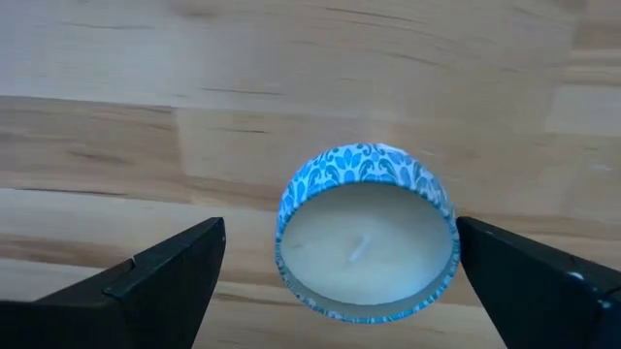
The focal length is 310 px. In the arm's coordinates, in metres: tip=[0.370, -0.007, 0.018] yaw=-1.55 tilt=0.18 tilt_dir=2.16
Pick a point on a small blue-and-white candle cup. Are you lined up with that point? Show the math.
Small blue-and-white candle cup: at (367, 237)
Where the gripper would land: (346, 227)
Offset right in the image ≈ 0.007 m
Offset up in the image ≈ -0.003 m
Image right, in the arm's axes = (cos(yaw), sin(yaw)) = (cos(-1.55), sin(-1.55)) = (0.021, -1.000)
Image up, in the arm's axes = (-sin(yaw), cos(yaw)) = (1.000, 0.021)
Move = offset right * image right + offset up * image up = 0.007 * (0.021, -1.000) + (-0.003) * (1.000, 0.021) = (-0.003, -0.007) m
New position = tip + move = (0.370, -0.007) + (-0.003, -0.007) = (0.367, -0.014) m
Distance to move = sqrt((-0.003)^2 + (-0.007)^2) = 0.008 m
Lined up (within 0.02 m)? 0.008 < 0.02, so yes
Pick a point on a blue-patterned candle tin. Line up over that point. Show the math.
Blue-patterned candle tin: at (365, 163)
Where the gripper would land: (346, 227)
Offset right in the image ≈ 0.005 m
Offset up in the image ≈ 0.025 m
Image right, in the arm's axes = (cos(yaw), sin(yaw)) = (cos(-1.55), sin(-1.55)) = (0.021, -1.000)
Image up, in the arm's axes = (-sin(yaw), cos(yaw)) = (1.000, 0.021)
Move = offset right * image right + offset up * image up = 0.005 * (0.021, -1.000) + 0.025 * (1.000, 0.021) = (0.025, -0.004) m
New position = tip + move = (0.370, -0.007) + (0.025, -0.004) = (0.395, -0.011) m
Distance to move = sqrt(0.025^2 + (-0.004)^2) = 0.025 m
Lined up before moving (within 0.02 m)? 0.025 >= 0.02, so no
